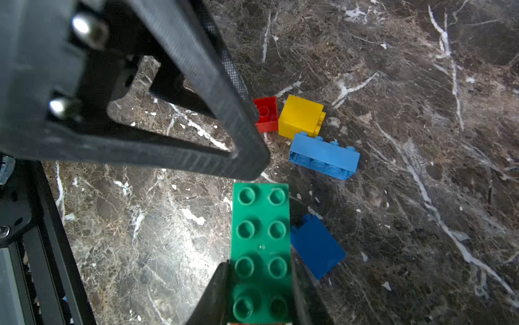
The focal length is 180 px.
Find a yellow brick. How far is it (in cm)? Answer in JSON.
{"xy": [301, 116], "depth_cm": 18.8}
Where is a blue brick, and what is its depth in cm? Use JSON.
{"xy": [321, 156], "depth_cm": 17.5}
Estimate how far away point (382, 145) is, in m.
0.203
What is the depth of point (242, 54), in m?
0.259
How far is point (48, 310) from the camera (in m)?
0.198
